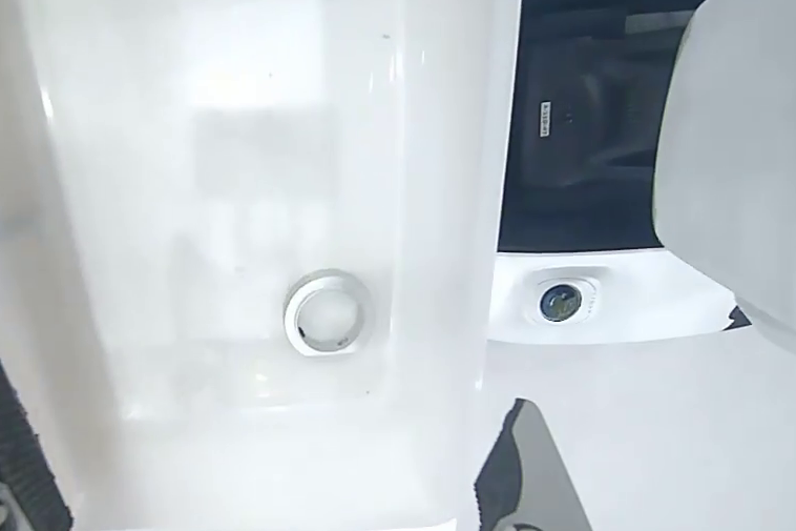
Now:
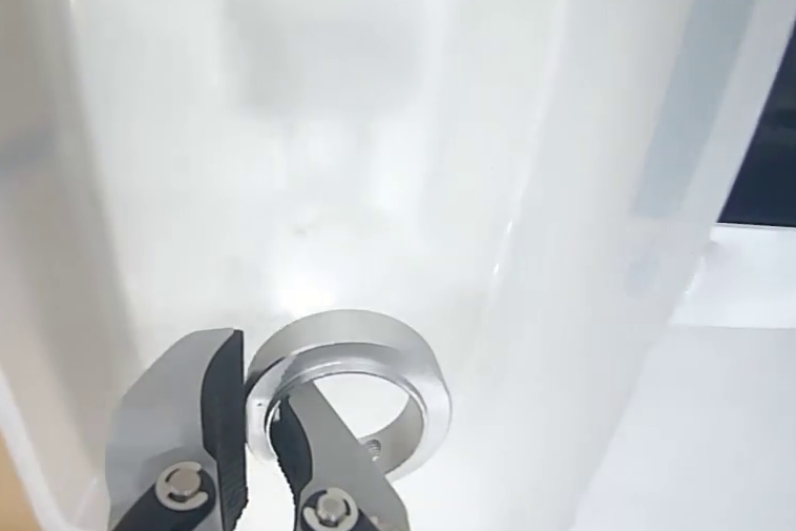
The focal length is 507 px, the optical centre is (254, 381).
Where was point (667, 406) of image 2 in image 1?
[613, 430]
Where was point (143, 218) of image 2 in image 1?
[112, 272]
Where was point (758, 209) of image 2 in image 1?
[637, 237]
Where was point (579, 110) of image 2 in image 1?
[431, 161]
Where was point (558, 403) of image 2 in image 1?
[447, 371]
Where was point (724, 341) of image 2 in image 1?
[649, 363]
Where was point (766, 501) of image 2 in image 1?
[726, 510]
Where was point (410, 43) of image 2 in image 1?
[301, 126]
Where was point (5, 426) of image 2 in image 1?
hidden
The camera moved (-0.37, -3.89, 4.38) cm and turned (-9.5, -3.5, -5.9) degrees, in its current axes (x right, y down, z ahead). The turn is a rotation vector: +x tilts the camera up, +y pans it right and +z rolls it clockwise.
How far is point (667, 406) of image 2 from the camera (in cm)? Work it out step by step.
Same point in image 1: (613, 430)
Lens distortion: too large to triangulate
Estimated depth ≈ 107.5 cm
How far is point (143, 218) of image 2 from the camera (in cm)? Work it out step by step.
Same point in image 1: (112, 272)
Lens distortion: small
Without the rotation = (112, 272) rotated by (9.5, 3.5, 5.9) degrees = (155, 169)
Shift in y = 169 - 218 = -49 px
Pixels from centre = 169 - 381 = -212 px
Depth = (focal length · move down - pixels from centre · move ahead) / shift = (507 · (-3.89) - (-212) · 4.38) / (-49) = (-1972.23 - (-928.56)) / (-49) = -1043.67 / (-49) = 21.3 cm
